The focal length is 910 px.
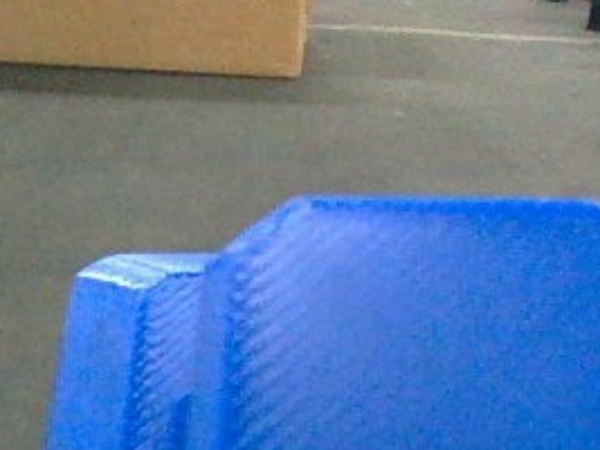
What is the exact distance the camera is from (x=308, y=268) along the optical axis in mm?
84

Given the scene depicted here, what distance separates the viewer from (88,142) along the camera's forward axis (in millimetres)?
938

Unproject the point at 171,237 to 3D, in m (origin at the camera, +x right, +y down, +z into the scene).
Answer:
(-0.102, 0.011, 0.731)

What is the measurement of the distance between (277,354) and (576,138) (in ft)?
3.334

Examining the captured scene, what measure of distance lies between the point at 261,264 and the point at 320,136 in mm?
921

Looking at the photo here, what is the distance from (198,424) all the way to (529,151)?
37.57 inches

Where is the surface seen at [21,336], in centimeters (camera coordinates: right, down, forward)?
(-17.8, 7.1, 57.1)

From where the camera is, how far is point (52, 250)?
0.699 m

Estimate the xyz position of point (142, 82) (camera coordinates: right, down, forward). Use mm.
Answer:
(-196, -174, 1165)

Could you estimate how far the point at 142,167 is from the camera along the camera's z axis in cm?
88.0

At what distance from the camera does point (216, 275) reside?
8.2cm

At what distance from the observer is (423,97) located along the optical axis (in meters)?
1.163

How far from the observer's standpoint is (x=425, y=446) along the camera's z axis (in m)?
0.070

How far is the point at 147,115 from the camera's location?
1.040 metres

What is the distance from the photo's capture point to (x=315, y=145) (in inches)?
38.02
